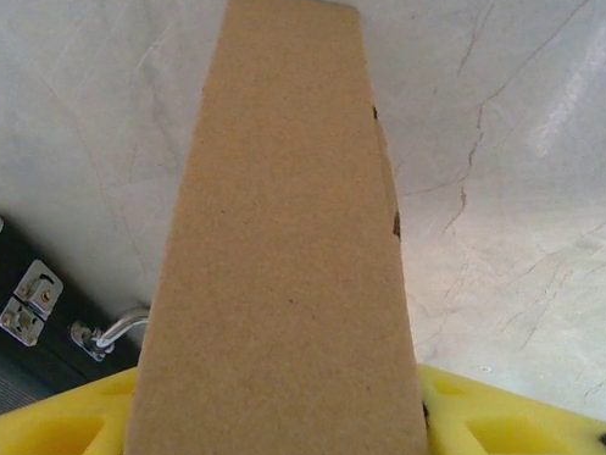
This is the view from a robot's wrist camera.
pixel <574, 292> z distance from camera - 9.7 in
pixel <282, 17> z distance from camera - 5.3 in
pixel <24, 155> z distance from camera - 8.4 in
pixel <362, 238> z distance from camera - 3.5 in
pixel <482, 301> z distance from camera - 10.3 in
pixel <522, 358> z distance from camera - 11.8 in
